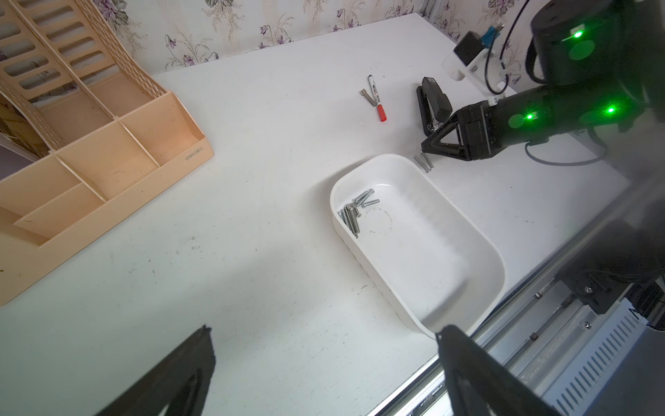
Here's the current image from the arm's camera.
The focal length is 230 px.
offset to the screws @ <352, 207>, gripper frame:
4 centimetres to the right / 10 centimetres down / 29 centimetres forward
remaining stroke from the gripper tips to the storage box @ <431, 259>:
23 centimetres
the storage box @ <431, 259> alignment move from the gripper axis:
16 centimetres to the right / 15 centimetres down
